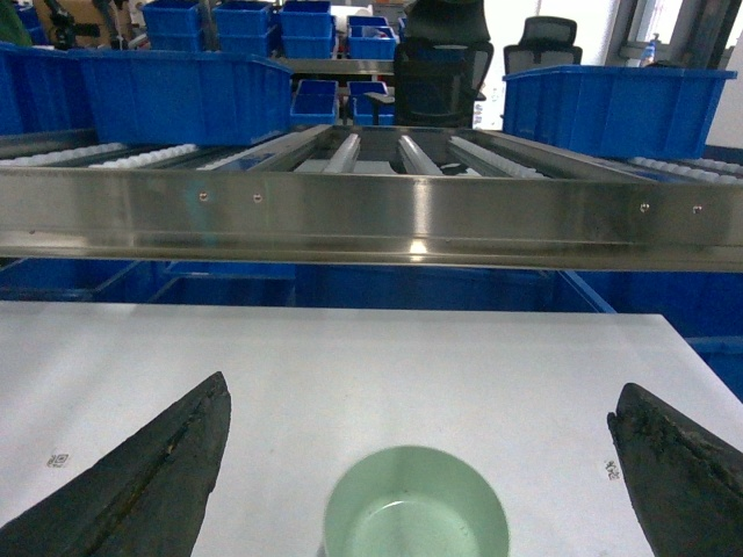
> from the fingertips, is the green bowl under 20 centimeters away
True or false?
False.
